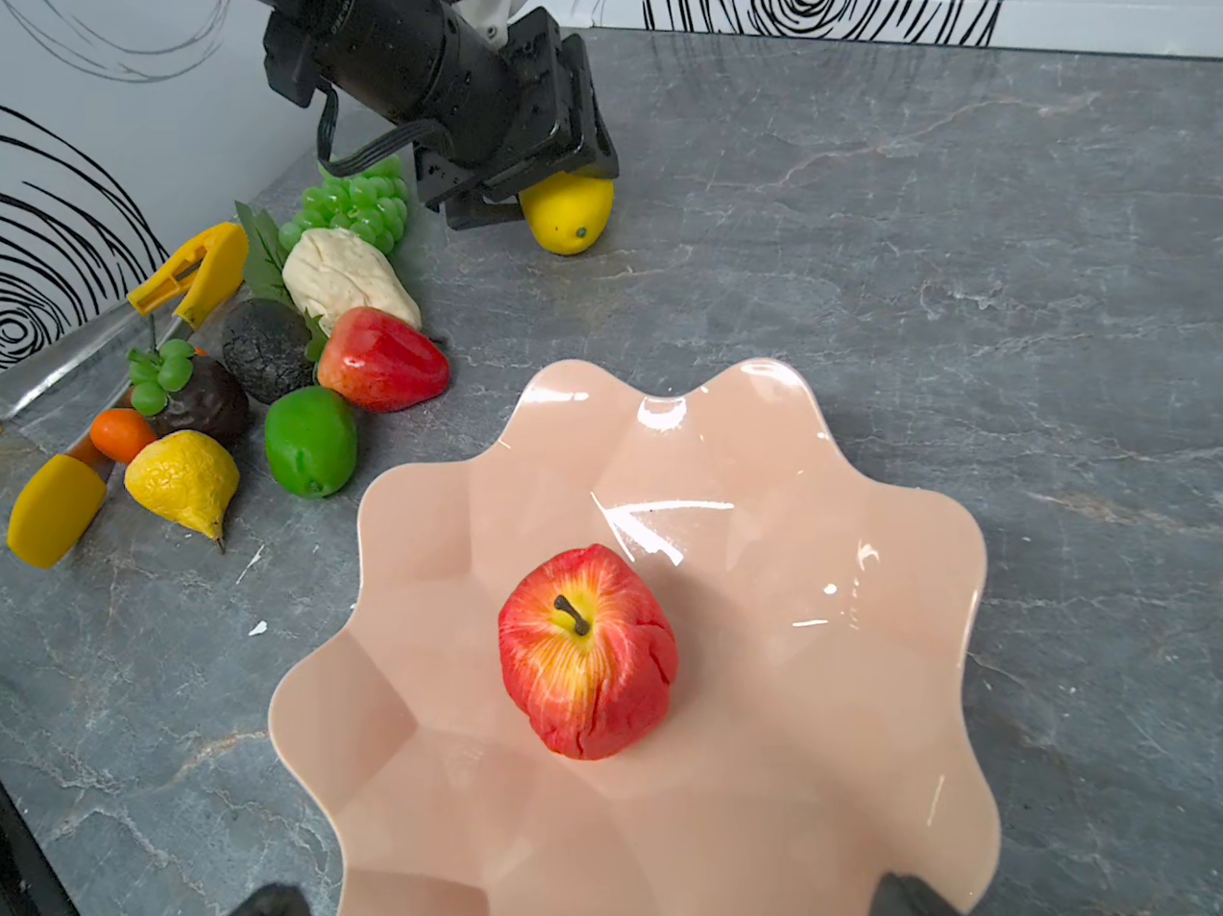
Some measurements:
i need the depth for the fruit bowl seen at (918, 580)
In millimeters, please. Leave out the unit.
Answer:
221
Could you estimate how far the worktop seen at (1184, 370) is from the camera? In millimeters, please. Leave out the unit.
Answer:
294
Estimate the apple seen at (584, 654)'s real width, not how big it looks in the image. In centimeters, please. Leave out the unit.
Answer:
6.0
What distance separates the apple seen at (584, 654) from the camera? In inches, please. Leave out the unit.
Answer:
8.6
